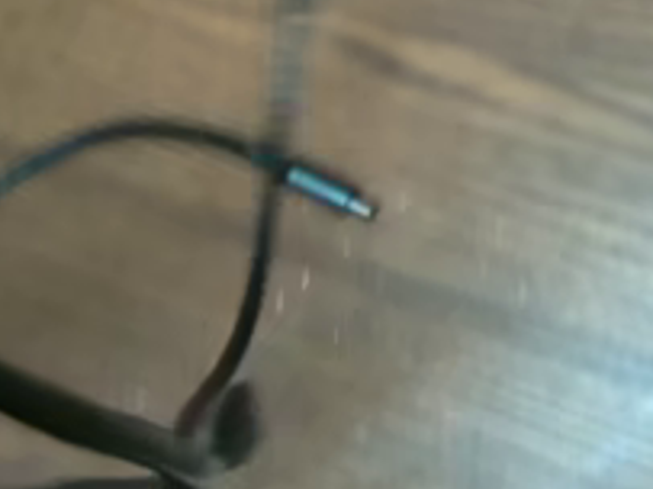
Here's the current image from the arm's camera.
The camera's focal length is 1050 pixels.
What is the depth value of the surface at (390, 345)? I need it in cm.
30.6 cm from the camera.
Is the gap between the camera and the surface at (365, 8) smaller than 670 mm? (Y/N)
Y
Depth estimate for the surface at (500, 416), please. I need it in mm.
Roughly 293 mm from the viewpoint.
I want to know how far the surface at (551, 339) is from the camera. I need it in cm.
The depth is 29.5 cm.
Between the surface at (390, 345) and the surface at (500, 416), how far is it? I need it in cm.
roughly 3.7 cm
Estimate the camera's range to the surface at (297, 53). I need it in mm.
Its depth is about 338 mm.
